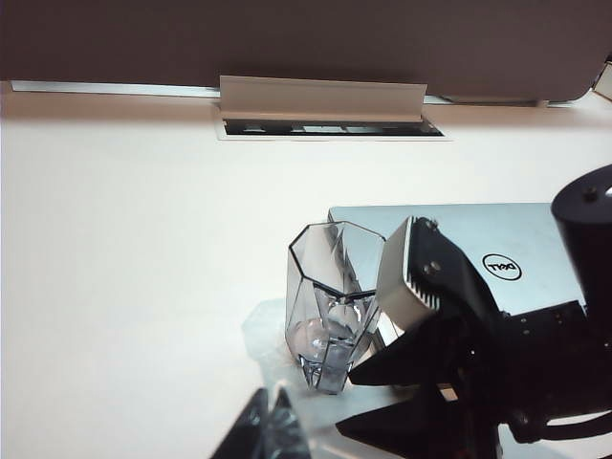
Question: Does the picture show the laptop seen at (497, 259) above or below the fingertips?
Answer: Above

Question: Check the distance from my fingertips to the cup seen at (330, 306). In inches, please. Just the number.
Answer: 7.3

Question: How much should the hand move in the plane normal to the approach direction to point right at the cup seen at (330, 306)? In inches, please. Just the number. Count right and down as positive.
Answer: 0.7, 3.9

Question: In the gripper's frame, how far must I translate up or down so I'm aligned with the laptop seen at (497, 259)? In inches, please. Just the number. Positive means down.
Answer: 6.7

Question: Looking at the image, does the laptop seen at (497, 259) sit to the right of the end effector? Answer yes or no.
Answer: Yes

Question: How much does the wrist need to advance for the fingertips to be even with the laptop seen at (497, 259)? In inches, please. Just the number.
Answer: 12.9

